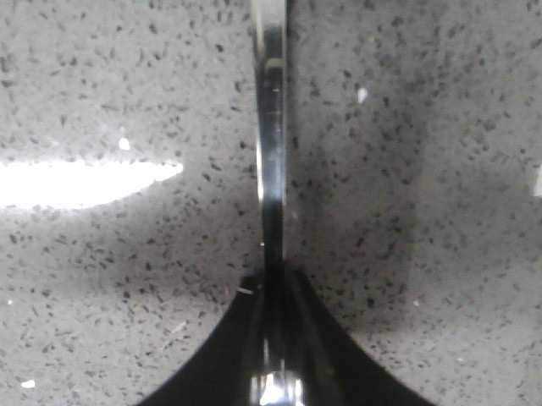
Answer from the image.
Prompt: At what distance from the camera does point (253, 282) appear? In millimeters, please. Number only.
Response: 123

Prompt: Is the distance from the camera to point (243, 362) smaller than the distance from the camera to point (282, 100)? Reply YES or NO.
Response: YES

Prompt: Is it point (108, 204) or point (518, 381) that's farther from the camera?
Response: point (518, 381)

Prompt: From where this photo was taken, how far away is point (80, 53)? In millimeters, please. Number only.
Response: 102

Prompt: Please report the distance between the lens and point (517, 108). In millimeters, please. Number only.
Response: 116

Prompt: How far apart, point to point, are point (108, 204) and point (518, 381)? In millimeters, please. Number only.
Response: 146

